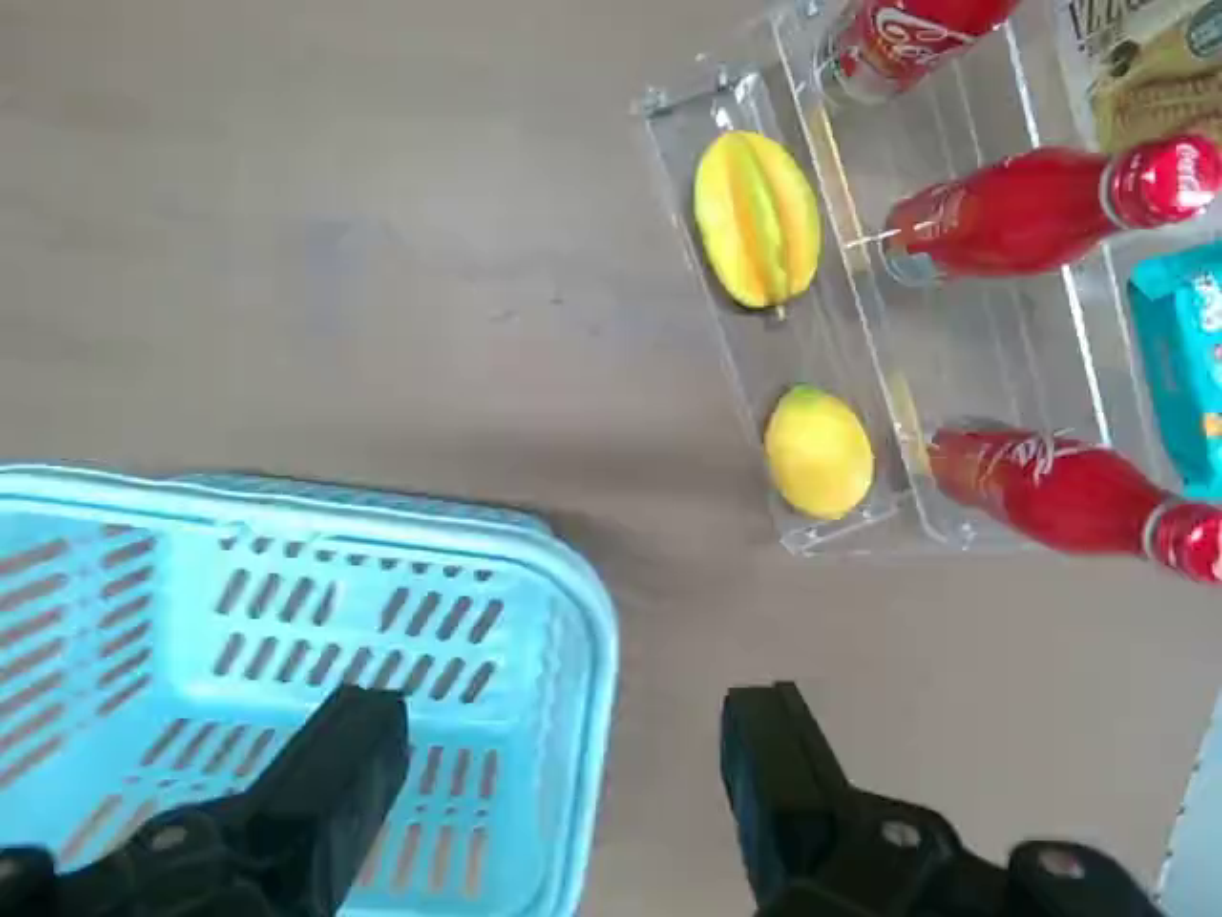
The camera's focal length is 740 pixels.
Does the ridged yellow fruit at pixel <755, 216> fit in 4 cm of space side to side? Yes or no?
No.
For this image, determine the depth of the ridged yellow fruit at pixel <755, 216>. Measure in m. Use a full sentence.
Looking through the camera, the ridged yellow fruit at pixel <755, 216> is about 0.42 m away.
